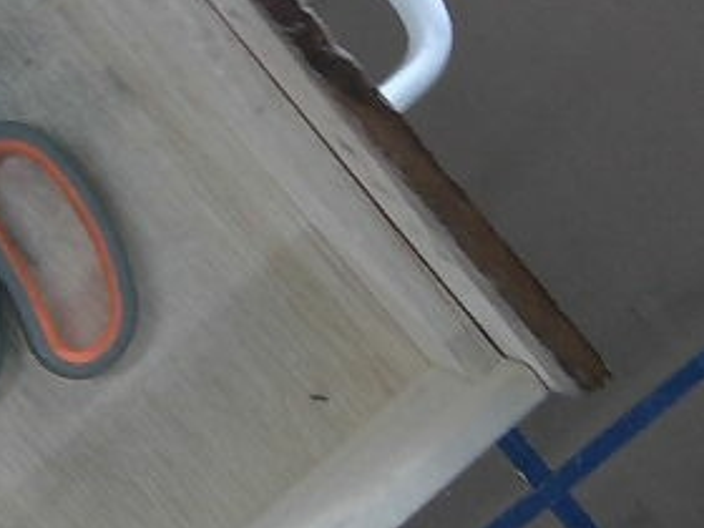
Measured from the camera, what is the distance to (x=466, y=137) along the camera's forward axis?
450 mm

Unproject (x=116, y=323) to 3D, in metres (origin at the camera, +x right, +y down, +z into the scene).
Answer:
(-0.062, 0.016, 0.307)

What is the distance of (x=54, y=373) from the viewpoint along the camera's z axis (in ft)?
0.98

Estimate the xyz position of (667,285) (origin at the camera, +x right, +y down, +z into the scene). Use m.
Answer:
(0.120, 0.008, 0.471)

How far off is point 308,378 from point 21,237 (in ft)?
0.29

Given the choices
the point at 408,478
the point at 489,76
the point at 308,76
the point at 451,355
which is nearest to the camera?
the point at 308,76

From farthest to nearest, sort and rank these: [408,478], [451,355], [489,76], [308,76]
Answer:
[489,76]
[451,355]
[408,478]
[308,76]

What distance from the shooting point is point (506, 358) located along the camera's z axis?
0.988ft

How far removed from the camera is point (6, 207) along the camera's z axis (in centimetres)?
30.5

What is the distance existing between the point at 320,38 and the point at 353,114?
0.02 m

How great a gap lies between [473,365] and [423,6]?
91mm

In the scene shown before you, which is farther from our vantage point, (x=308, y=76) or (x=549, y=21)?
(x=549, y=21)

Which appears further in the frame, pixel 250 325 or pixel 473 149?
pixel 473 149

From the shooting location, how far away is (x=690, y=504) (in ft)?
1.58

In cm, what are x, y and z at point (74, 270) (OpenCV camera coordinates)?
(-7.5, 0.2, 31.0)

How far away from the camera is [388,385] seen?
330 mm

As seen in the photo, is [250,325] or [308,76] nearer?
[308,76]

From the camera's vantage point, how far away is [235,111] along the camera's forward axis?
31.8cm

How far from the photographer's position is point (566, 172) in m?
0.46

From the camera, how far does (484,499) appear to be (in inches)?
18.40

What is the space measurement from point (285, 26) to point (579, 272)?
0.783ft

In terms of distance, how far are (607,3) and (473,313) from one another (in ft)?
0.67

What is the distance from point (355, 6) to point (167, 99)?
0.14 meters
